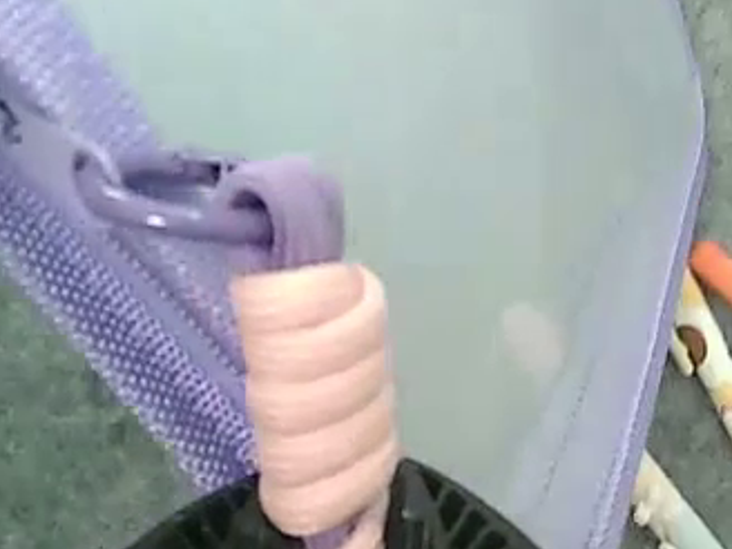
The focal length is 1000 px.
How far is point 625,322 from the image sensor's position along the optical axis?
267 mm

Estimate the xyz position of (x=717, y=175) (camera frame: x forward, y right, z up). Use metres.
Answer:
(0.290, 0.102, 0.029)

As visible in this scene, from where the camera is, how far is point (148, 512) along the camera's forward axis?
261 mm

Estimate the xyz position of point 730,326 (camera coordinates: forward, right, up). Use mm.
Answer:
(283, 104, -15)

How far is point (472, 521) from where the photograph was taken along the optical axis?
0.118 metres

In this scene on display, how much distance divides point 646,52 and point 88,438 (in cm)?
18.6

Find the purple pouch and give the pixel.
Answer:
(434, 110)

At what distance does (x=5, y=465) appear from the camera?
0.260m

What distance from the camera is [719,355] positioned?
0.892ft

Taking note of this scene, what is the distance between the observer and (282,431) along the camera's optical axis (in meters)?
0.116

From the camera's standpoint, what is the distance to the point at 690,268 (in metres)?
0.282

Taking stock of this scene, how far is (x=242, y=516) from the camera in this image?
118 millimetres
